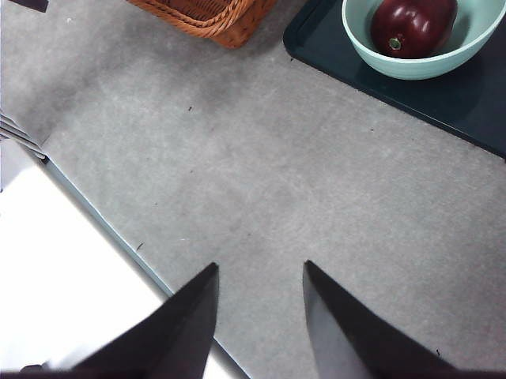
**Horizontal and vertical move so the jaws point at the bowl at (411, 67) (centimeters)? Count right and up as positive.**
(11.3, 6.0)

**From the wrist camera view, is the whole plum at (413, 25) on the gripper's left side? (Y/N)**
N.

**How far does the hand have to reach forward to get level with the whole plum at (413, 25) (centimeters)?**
20.1

